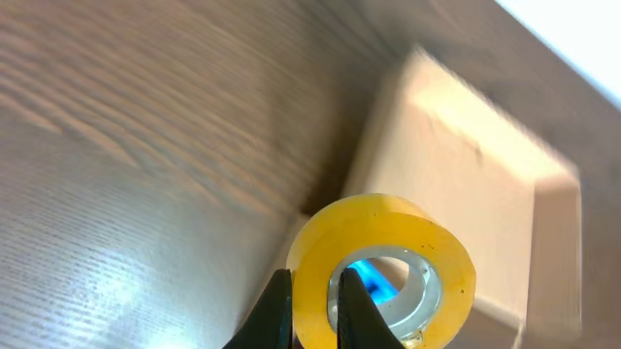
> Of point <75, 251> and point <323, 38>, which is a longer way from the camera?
Point <323, 38> is further away.
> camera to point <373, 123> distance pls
Approximately 12.7 inches.
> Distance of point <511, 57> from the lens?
It's roughly 14.9 inches from the lens.
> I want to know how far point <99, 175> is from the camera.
Roughly 9.8 inches.
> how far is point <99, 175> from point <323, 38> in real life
They're about 9.1 inches apart.
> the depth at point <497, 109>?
Around 14.7 inches.
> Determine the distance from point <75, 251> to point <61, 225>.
approx 0.9 inches
